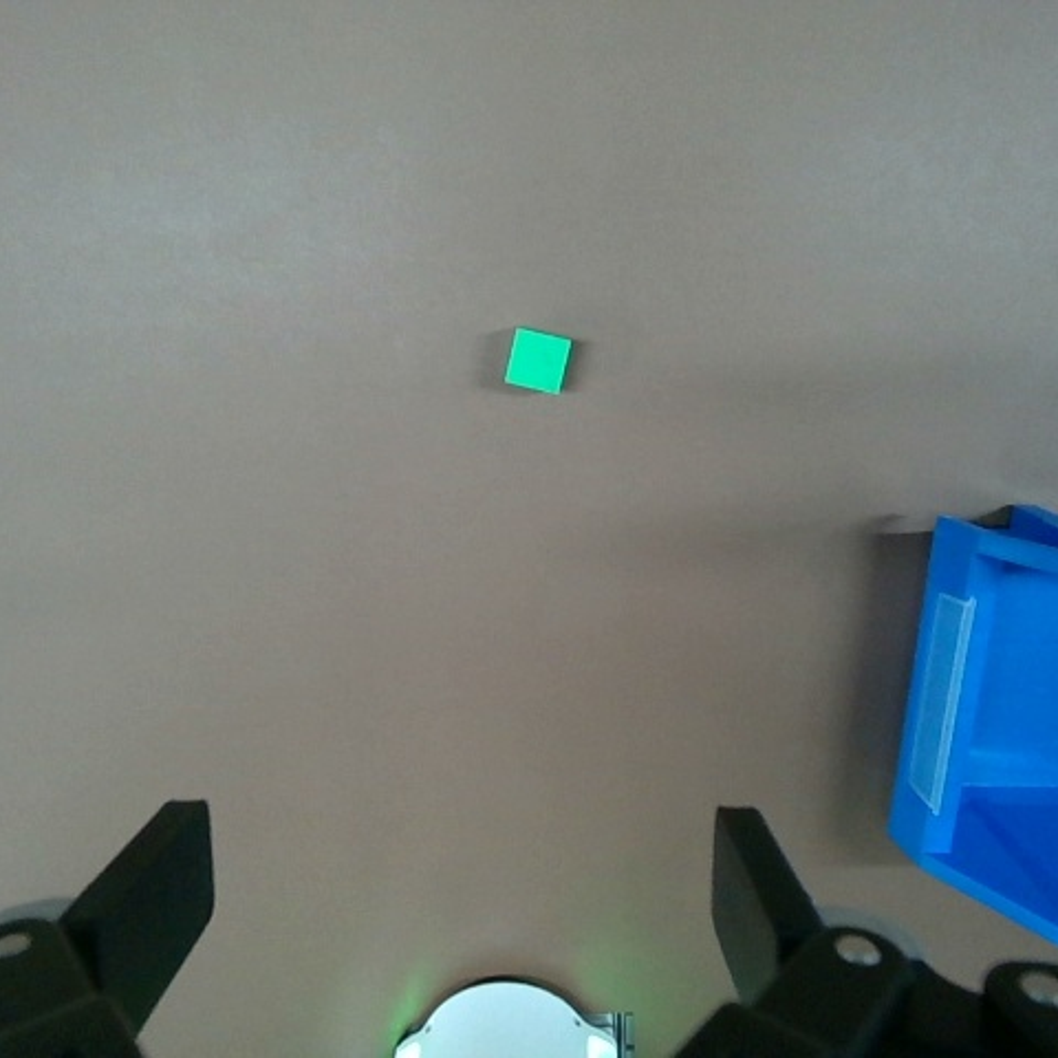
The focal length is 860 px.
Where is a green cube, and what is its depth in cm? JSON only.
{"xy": [538, 362], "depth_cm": 54.8}
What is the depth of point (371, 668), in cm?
62.6
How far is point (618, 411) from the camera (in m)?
0.579
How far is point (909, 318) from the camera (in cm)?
55.9
